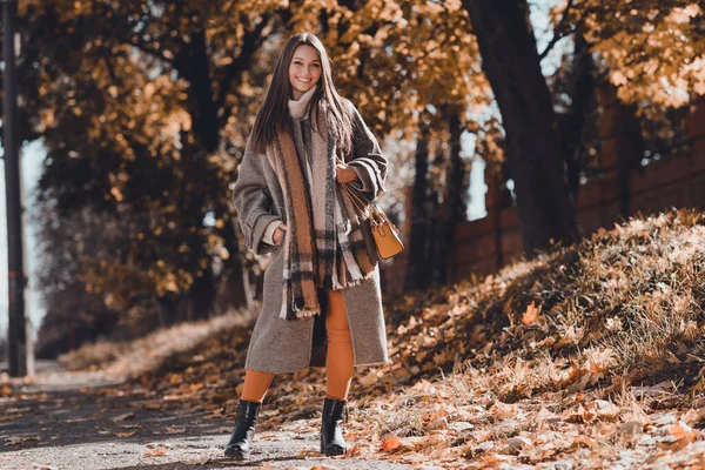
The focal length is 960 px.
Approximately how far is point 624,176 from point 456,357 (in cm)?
568

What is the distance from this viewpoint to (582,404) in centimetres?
491

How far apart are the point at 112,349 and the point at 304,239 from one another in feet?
63.2

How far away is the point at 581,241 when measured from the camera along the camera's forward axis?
28.7 feet

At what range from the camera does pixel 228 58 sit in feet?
61.0

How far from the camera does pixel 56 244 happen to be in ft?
117

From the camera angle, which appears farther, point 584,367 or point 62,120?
point 62,120

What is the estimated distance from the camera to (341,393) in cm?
473

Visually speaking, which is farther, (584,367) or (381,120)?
(381,120)

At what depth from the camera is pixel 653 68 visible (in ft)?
32.0

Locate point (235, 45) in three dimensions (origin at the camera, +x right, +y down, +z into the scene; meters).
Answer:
(-2.21, -3.58, 18.06)

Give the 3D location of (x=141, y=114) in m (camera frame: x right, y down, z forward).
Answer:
(-3.85, -2.20, 17.45)

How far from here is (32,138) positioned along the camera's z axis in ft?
55.0

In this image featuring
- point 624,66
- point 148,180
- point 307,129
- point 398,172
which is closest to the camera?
point 307,129

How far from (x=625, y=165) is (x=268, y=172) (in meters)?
8.02

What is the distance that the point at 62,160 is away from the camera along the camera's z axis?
16.0 metres

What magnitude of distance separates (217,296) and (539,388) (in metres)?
13.9

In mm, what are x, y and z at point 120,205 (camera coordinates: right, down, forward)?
(-4692, -606, 19344)

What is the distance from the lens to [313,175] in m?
4.61

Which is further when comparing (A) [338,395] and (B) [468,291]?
(B) [468,291]

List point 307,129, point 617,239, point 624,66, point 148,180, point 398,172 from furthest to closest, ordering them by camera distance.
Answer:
point 398,172 > point 148,180 > point 624,66 > point 617,239 > point 307,129

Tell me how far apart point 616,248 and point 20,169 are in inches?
413

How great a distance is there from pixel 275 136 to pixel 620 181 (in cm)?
800
